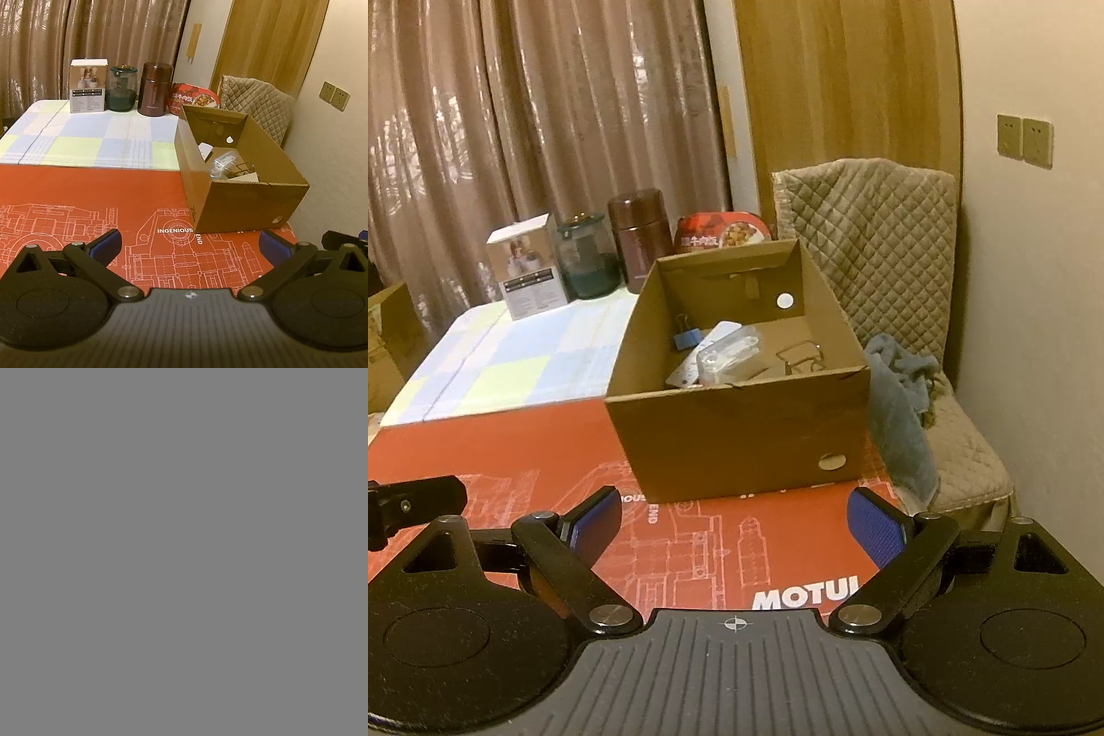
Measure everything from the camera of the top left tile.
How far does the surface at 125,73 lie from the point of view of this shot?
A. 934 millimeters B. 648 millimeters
B. 648 millimeters
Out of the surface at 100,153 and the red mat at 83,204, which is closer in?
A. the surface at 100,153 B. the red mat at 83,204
B. the red mat at 83,204
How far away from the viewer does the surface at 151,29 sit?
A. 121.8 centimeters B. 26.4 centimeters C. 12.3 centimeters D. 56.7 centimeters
A. 121.8 centimeters
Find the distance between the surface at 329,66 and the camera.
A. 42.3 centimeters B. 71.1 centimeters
B. 71.1 centimeters
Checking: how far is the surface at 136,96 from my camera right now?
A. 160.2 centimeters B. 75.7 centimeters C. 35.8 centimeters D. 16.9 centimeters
B. 75.7 centimeters
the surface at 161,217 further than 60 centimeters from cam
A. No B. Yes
A. No
